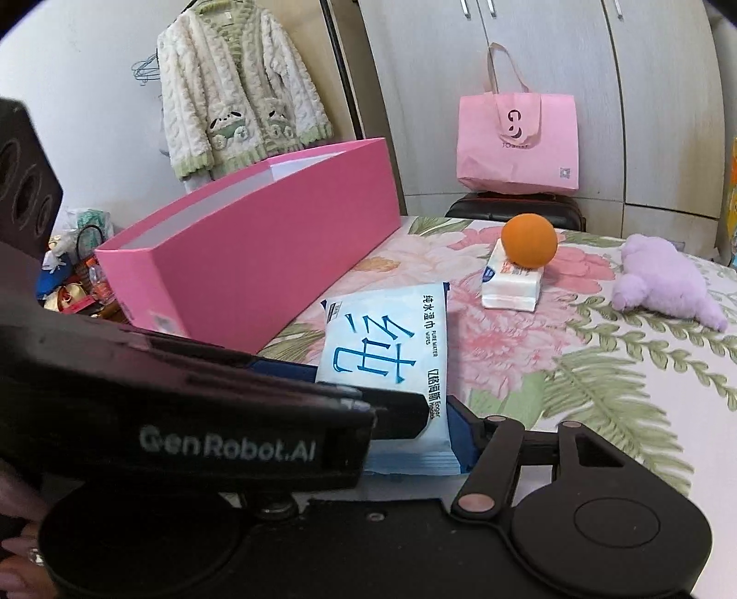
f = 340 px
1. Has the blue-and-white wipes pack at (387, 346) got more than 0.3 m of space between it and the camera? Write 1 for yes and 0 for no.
0
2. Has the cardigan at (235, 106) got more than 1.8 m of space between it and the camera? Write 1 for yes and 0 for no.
0
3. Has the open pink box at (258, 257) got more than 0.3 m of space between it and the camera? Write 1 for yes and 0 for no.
0
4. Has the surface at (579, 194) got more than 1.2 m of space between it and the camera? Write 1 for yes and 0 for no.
0
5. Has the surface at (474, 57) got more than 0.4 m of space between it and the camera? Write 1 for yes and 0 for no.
1
